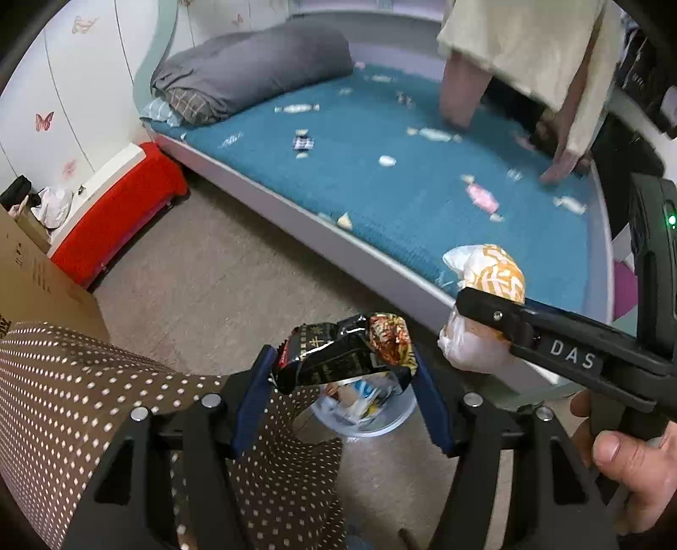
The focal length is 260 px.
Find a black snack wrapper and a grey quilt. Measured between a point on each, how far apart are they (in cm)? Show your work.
Black snack wrapper: at (372, 342), depth ≈ 11.3 cm
Grey quilt: at (212, 81), depth ≈ 65.1 cm
Gap in the image plane ≈ 90.6 cm
Depth gap = 65.1 − 11.3 = 53.8 cm
Distance = √(gap in the image plane² + depth gap²) = √(90.6² + 53.8²) = 105.4 cm
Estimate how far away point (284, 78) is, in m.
0.818
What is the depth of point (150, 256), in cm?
100.8
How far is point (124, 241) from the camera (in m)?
0.963
